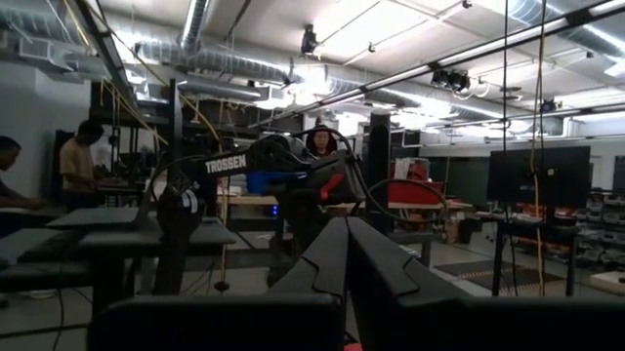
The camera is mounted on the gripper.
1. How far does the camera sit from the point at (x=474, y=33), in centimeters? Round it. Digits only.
371
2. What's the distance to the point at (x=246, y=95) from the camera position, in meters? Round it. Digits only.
5.14
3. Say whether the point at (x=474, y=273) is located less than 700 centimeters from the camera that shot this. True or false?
true
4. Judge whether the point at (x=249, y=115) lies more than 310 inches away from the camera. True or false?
false
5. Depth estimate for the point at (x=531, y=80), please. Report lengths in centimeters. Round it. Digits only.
449
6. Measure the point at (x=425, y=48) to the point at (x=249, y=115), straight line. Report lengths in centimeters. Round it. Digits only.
307
